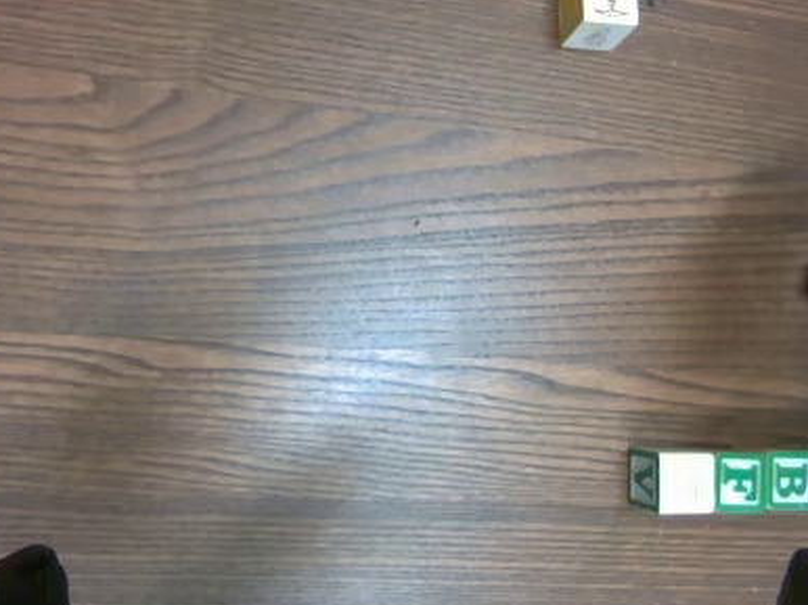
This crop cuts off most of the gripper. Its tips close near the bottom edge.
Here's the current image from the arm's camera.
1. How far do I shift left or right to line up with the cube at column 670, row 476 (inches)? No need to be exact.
right: 5 in
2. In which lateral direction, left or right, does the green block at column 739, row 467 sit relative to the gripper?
right
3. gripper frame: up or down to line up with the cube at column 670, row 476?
down
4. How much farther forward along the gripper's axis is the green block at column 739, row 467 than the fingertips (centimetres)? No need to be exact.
21 cm
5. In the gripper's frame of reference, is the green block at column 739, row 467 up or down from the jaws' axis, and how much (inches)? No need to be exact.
down: 5 in
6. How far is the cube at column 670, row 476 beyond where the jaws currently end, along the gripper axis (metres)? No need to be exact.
0.20 m
